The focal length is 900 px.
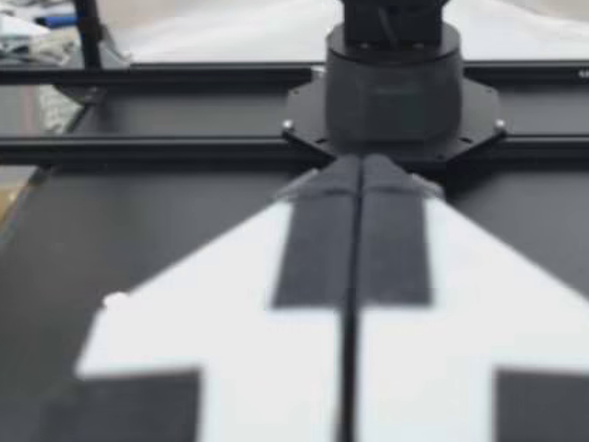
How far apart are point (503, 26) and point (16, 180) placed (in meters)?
0.612

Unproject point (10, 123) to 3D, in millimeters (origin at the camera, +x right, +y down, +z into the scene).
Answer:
(-303, -105, 981)

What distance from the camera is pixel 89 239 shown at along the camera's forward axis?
2.374ft

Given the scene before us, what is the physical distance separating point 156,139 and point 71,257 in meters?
0.174

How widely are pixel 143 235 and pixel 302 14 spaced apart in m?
0.481

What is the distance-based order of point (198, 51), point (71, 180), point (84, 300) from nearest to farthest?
point (84, 300)
point (71, 180)
point (198, 51)

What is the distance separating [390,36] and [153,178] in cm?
24.4

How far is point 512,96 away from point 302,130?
24.8 centimetres

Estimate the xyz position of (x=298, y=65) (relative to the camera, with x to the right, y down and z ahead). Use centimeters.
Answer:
(0.5, -16.9, 97.6)

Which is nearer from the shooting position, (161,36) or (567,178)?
(567,178)

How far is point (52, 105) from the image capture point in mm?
982

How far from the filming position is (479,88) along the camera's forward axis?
0.855 m

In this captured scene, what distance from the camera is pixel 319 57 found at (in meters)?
1.028

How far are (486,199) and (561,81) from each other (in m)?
0.272

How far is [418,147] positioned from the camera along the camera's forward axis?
0.775 meters

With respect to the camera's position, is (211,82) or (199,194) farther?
(211,82)

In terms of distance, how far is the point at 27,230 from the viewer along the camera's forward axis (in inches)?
29.11

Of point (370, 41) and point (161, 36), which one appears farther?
point (161, 36)

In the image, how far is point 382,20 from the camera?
75.0 cm

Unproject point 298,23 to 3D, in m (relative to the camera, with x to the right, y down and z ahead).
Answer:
(0.005, -0.242, 1.097)

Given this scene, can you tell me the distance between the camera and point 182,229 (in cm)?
72.8

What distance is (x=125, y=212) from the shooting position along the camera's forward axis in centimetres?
75.8

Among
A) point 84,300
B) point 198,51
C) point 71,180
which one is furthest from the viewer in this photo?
point 198,51
